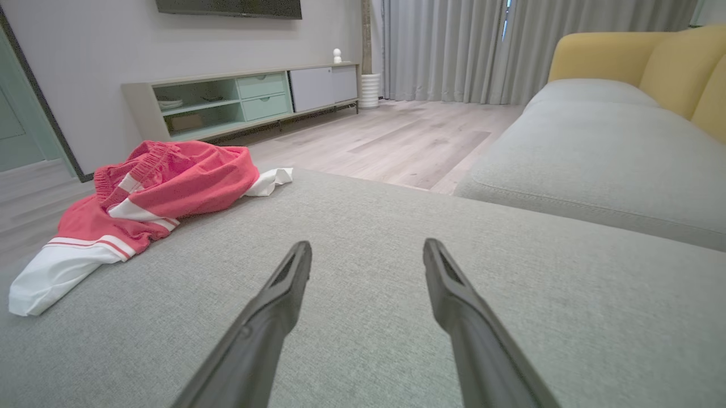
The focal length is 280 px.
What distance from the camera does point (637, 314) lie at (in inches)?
7.70

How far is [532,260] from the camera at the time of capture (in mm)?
253

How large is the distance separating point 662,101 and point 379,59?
307.6 cm

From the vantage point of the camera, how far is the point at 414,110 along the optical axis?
302.0 centimetres

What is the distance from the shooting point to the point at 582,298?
0.211 m

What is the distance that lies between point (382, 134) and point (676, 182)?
6.344ft

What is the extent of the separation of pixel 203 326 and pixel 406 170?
1.413m

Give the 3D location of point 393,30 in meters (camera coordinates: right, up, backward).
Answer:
(0.373, 2.445, -3.434)

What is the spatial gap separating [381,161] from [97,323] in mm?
1557

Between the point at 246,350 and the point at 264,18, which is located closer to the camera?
the point at 246,350

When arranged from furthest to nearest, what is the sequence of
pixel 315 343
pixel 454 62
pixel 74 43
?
pixel 454 62 > pixel 74 43 > pixel 315 343

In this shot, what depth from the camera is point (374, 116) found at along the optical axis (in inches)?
112.02

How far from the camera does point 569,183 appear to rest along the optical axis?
1.570 feet

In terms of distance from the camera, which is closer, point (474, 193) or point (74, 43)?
point (474, 193)

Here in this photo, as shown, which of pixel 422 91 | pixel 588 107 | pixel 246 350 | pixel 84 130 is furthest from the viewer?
pixel 422 91

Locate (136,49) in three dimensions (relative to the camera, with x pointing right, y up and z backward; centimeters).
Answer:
(-139.2, 109.1, -165.2)

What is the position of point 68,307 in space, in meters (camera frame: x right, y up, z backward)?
(-0.283, -0.078, -0.256)

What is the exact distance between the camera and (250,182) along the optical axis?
1.323ft

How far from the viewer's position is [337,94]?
266.8 cm

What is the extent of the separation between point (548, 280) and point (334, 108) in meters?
3.380

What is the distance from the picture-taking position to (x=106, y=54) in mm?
1547

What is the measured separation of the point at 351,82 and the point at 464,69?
1.395 m

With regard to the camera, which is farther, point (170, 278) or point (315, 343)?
point (170, 278)
